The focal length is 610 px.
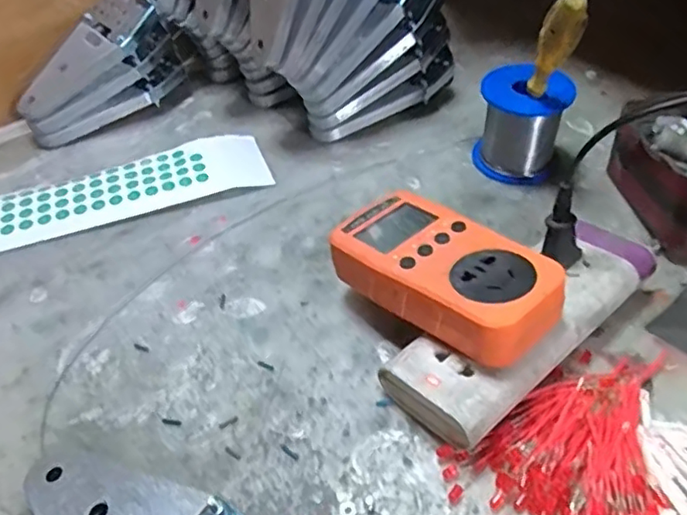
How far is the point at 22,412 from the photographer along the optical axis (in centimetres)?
33.5

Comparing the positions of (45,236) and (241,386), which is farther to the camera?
(45,236)

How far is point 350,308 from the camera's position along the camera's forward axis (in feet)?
1.25

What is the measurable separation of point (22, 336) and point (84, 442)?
94mm

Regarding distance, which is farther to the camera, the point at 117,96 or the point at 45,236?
the point at 117,96

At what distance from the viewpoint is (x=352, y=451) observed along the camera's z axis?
312 mm

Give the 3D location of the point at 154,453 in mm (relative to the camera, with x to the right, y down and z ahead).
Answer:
(-98, 102, 315)

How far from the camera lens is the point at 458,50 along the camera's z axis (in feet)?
1.92

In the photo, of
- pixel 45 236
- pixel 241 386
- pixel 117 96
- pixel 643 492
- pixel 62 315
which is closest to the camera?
pixel 643 492

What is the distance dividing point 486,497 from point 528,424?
0.04 m

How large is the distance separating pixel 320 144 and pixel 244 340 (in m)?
0.21

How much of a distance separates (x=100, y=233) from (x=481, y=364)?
28.6 cm

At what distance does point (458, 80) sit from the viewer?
0.56 metres

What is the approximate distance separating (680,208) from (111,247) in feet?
1.24

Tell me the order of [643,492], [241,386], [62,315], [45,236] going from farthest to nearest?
[45,236]
[62,315]
[241,386]
[643,492]

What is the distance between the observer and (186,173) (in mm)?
471

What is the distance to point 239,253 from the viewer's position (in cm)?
41.5

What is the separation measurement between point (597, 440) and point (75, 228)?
36.6 cm

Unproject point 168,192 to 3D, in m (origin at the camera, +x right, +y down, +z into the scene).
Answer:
(-0.133, -0.049, 0.459)

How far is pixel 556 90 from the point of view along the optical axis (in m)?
0.43

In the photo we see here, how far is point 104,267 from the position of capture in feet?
1.36

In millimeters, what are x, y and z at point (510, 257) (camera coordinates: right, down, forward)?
(87, 0, 317)
